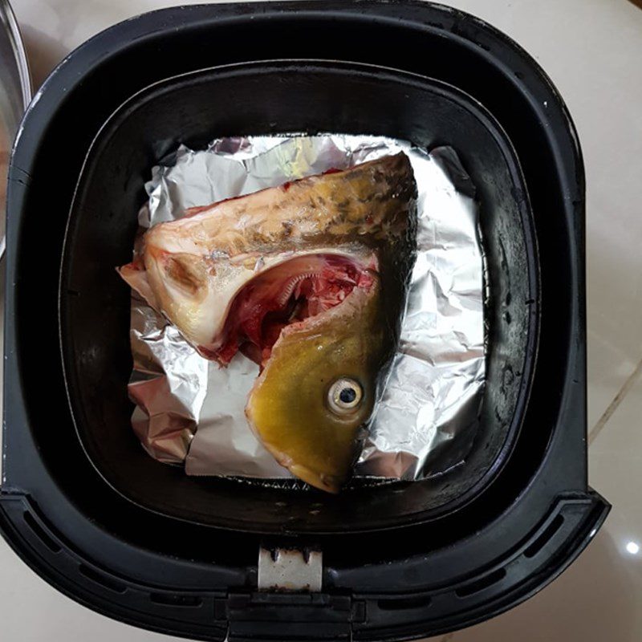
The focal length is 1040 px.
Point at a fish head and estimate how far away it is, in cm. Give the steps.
Position in the image: (323, 389)
Opposite edges: (292, 473), (372, 275)
Apparent span = sqrt((372 - 292)^2 + (473 - 275)^2) = 214 px
True span ≈ 9.2 cm
Distance = focal length * true span / apparent span = 1040 * 9.2 / 214 = 44.7 cm
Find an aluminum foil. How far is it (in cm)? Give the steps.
Position in the image: (428, 331)
Opposite edges: (134, 360), (481, 286)
Apparent span = sqrt((481 - 134)^2 + (360 - 286)^2) = 355 px
True span ≈ 17.1 cm
Distance = focal length * true span / apparent span = 1040 * 17.1 / 355 = 50.1 cm
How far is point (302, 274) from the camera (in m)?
0.468
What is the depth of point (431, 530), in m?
0.431
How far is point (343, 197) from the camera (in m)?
0.451
